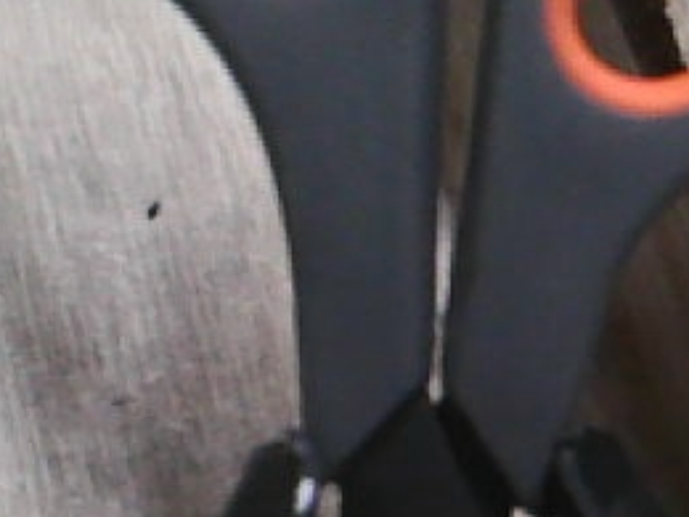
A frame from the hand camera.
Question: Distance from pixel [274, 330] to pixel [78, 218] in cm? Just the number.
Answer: 3.5

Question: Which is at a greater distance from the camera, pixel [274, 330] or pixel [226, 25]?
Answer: pixel [274, 330]

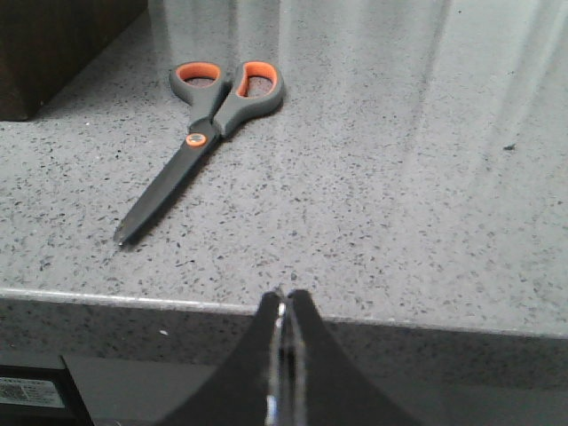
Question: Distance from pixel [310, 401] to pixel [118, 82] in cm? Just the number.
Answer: 30.0

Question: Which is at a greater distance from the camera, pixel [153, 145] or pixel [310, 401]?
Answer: pixel [153, 145]

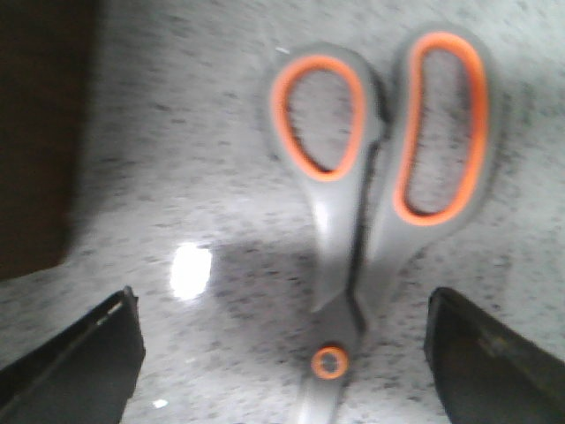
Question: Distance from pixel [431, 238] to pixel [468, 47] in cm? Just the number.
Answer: 6.7

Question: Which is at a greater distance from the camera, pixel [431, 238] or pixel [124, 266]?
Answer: pixel [124, 266]

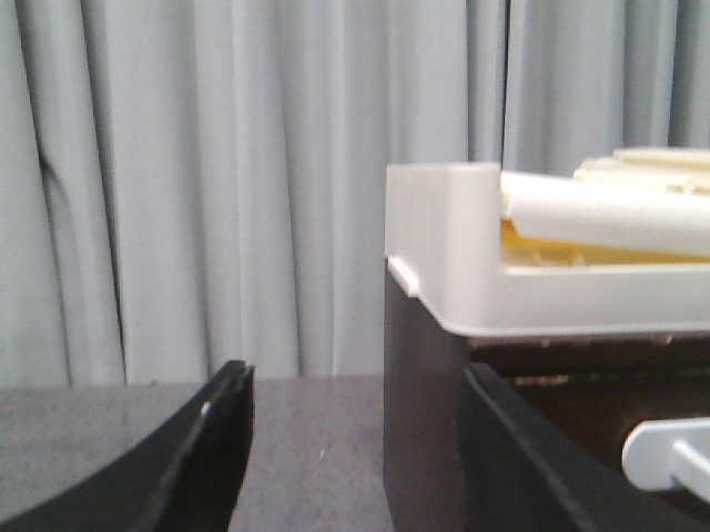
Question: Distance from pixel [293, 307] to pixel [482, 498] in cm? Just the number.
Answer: 68.4

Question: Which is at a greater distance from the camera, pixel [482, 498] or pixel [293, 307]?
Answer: pixel [293, 307]

